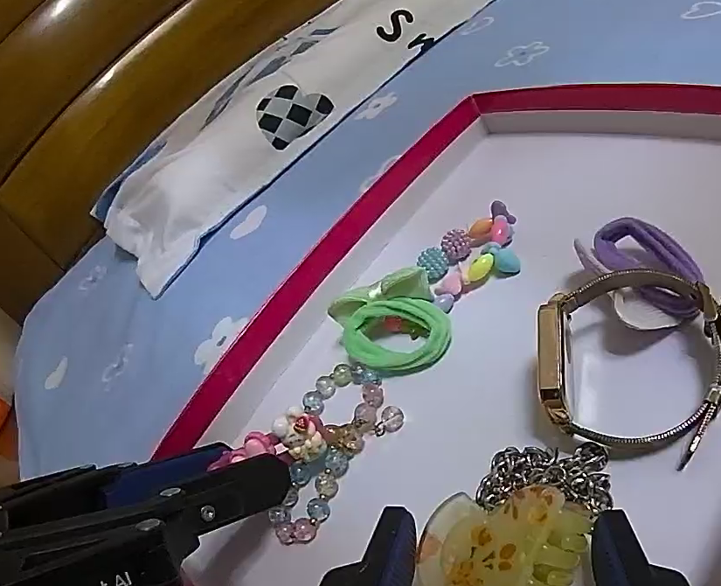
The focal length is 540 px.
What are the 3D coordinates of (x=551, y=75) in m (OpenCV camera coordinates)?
(0.121, -0.153, 0.332)

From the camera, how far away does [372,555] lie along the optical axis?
0.319 feet

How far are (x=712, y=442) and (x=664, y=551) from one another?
0.113 ft

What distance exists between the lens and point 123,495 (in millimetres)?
182

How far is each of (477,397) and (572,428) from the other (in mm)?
44

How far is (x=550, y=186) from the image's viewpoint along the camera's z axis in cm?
24.1

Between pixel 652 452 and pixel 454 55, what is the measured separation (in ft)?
1.420

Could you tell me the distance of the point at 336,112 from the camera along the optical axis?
51.3 cm

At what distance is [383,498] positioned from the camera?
171 mm

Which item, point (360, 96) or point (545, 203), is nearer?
point (545, 203)

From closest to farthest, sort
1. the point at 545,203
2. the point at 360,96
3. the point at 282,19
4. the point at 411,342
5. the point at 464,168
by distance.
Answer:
the point at 411,342, the point at 545,203, the point at 464,168, the point at 360,96, the point at 282,19

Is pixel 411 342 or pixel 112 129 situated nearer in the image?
pixel 411 342

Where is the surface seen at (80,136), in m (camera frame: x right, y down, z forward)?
(-0.446, -0.254, 0.736)

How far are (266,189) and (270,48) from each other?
46.6 centimetres

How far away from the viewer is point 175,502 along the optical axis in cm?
14.5

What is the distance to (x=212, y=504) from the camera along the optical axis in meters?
0.158

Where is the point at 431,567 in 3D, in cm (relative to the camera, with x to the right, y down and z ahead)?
(1.5, 6.7, 12.0)

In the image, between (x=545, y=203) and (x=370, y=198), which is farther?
(x=370, y=198)

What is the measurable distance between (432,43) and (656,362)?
479 millimetres

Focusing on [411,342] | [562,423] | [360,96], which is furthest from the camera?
[360,96]

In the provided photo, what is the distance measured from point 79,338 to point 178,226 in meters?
0.160

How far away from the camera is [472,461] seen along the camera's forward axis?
0.530 feet

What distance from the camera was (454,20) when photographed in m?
0.542
